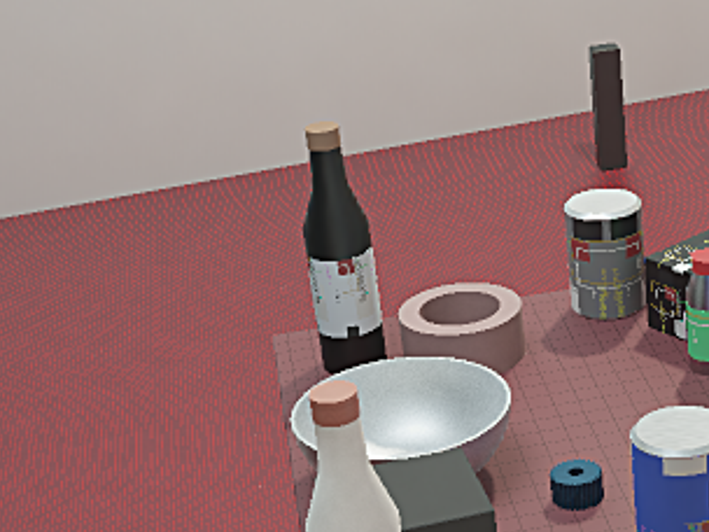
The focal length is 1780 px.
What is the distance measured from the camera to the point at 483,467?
1.459 m

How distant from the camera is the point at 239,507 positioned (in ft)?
9.208

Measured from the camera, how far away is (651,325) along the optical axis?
1.660 metres

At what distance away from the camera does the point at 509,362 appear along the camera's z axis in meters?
1.619

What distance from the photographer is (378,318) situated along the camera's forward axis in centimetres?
164.8

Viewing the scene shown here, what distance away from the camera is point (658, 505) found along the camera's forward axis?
1243mm

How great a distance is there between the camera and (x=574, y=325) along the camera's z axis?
1.690 metres

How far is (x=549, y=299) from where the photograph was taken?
175.2 centimetres
